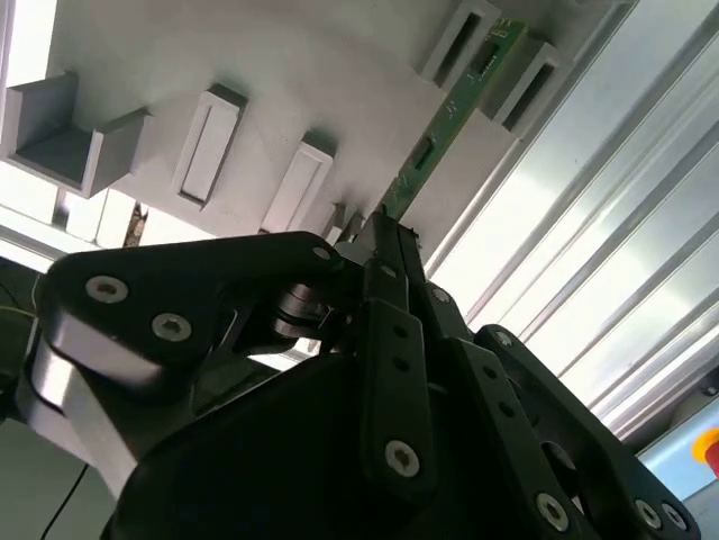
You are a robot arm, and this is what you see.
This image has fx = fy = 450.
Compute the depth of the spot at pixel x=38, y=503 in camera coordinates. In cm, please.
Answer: 132.9
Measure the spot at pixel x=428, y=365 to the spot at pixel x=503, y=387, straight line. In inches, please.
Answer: 0.8
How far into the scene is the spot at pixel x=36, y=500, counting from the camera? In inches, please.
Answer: 52.5
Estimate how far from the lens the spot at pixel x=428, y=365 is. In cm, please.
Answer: 10.9
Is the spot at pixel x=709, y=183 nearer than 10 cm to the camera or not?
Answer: no
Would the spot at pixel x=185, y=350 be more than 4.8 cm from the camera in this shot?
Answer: yes
